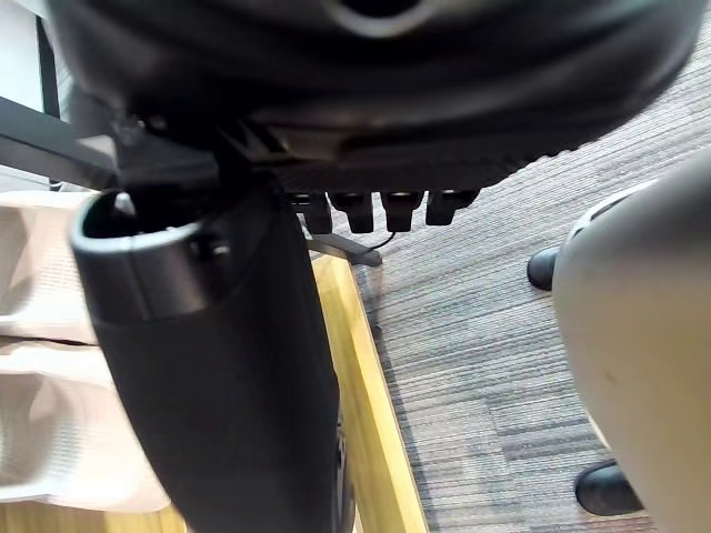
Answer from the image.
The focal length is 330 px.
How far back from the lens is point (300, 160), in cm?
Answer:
5.7
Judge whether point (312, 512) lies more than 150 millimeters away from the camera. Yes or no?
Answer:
No
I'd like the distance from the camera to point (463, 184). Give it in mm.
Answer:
75
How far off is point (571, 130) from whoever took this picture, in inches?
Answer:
2.0
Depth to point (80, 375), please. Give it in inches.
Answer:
6.1
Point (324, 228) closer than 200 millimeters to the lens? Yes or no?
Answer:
Yes
